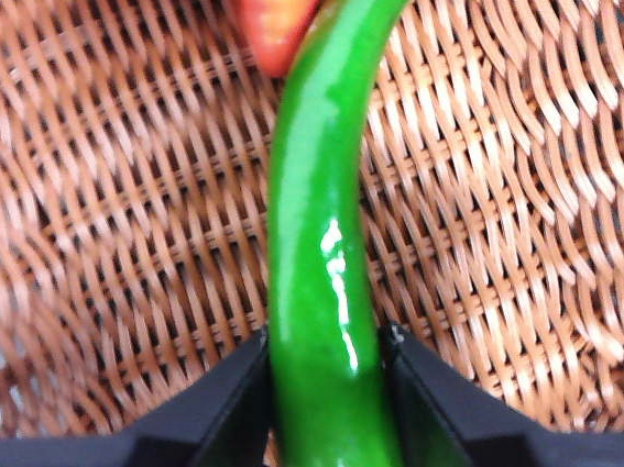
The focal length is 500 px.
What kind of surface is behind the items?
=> They are against a brown woven wicker surface, like a basket.
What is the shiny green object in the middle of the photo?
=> It looks like a long green pepper.
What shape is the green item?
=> Long and slightly curved
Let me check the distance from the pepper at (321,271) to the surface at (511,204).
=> Around 74 millimetres.
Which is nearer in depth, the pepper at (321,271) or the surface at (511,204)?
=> The pepper at (321,271), by the look of it.
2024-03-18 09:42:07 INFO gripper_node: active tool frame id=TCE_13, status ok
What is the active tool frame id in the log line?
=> TCE_13
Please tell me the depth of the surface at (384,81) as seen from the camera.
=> Depth: 151 millimetres.
